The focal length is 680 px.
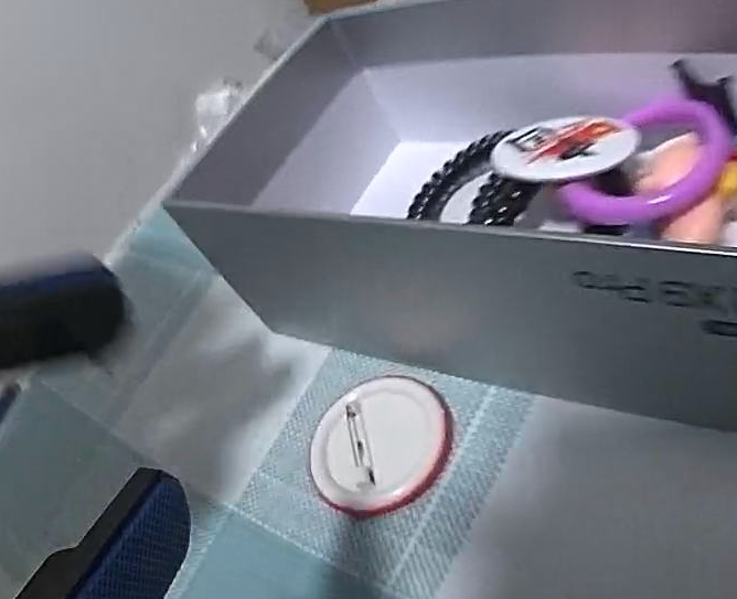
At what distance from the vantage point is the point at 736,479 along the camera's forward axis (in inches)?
5.03

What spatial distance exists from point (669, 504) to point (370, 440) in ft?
0.259

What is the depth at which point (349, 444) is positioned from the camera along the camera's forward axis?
0.181m

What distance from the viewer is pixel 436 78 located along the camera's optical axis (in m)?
0.224

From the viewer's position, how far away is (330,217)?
145mm

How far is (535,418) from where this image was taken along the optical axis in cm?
16.2

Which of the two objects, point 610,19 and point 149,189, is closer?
point 610,19

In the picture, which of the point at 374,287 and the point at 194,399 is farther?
the point at 194,399

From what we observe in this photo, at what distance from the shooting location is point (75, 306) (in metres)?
0.141

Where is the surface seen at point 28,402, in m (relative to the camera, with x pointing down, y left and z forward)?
(0.045, 0.152, 0.273)

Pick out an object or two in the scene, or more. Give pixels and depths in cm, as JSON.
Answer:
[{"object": "badge", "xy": [553, 151], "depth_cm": 17.6}, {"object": "box", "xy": [564, 330], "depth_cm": 13.4}]

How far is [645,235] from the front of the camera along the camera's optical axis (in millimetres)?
161

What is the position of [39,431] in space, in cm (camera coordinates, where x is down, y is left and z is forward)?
(5.5, 13.8, 25.6)

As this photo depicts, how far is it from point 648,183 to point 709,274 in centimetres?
6.6

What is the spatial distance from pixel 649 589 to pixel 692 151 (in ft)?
0.351

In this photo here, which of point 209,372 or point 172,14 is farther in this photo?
point 172,14

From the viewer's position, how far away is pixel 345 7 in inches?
43.36

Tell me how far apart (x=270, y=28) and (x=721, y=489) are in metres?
1.192
